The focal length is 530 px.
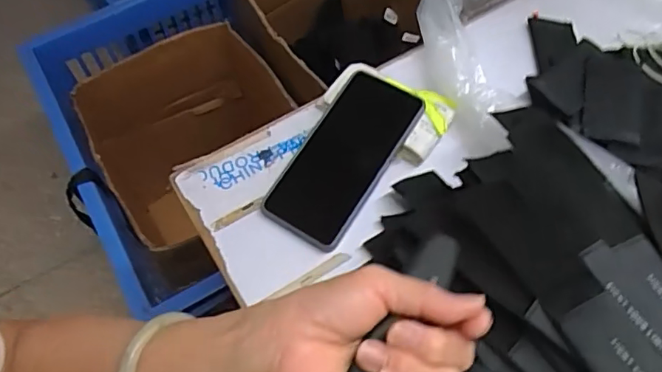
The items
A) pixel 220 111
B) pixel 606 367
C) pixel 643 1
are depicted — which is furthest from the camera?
pixel 220 111

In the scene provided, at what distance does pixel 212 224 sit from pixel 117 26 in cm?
73.4

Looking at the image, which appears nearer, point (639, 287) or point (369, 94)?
point (639, 287)

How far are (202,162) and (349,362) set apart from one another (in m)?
0.282

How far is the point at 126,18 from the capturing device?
1.037m

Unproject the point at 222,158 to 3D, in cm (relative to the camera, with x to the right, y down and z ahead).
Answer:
(-10.3, -2.6, 49.7)

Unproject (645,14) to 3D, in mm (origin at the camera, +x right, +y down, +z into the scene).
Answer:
(353, -193, 590)

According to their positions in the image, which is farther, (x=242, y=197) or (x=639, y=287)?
(x=242, y=197)

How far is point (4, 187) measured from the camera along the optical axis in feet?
4.457

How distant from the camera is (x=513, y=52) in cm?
57.3

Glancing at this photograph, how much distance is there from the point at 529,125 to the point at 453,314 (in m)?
0.220

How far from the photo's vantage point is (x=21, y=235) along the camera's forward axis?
4.272 feet

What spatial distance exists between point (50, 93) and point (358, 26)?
0.705 m

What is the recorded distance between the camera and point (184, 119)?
3.811ft

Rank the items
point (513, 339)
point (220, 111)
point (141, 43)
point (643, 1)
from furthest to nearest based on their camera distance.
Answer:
point (220, 111), point (141, 43), point (643, 1), point (513, 339)

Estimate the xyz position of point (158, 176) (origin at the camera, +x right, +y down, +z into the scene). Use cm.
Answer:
(-40.5, -2.2, 123.3)

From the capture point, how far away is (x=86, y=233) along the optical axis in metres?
1.276

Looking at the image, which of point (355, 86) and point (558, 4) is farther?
point (558, 4)

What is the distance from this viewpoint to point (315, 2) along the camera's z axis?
1.258 m

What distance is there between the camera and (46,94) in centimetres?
88.8

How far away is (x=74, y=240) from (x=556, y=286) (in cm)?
120.8

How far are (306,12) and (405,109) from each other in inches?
34.33

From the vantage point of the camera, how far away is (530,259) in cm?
34.4
